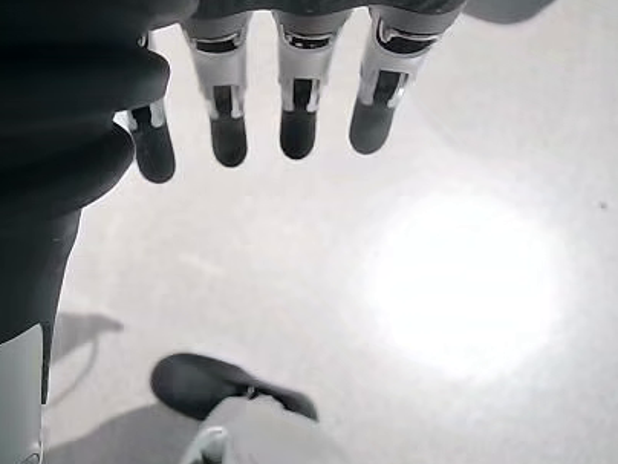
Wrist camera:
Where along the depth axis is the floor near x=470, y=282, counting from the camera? 21.5 inches
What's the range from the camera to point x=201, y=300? 20.7 inches
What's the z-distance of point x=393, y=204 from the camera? 22.0 inches
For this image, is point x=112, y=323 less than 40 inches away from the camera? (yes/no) yes
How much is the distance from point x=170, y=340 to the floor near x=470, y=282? 13.4 inches
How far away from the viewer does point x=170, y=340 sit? 20.2 inches
